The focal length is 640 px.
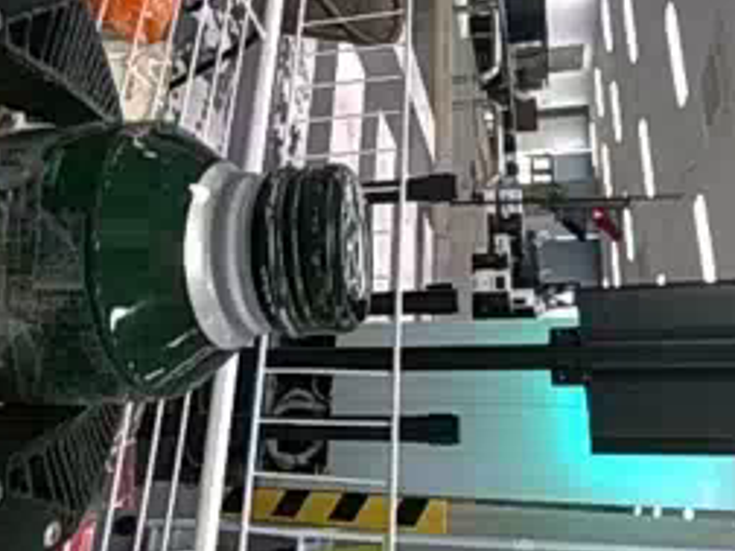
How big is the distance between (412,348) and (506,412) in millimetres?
776

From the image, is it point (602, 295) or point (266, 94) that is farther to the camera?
point (602, 295)

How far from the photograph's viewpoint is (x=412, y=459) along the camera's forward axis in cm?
196.4

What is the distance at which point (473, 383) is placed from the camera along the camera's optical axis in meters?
1.99

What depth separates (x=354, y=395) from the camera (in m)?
2.10

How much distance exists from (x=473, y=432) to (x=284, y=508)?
24.59 inches

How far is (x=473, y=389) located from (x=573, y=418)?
299mm

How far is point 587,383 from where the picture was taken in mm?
1194

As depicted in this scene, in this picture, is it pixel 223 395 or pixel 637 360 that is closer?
pixel 223 395

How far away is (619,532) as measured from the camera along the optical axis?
5.735 ft

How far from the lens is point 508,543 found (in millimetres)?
1549

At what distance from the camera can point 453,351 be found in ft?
4.12

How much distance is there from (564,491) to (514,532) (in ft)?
0.60

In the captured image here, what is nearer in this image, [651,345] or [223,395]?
[223,395]

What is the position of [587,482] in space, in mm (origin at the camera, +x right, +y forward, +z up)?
(621, 1816, -584)

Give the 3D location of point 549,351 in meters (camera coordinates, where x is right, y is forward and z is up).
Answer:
(0.342, 1.204, -0.142)

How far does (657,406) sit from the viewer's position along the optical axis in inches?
47.12

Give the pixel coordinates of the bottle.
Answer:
[150, 234]
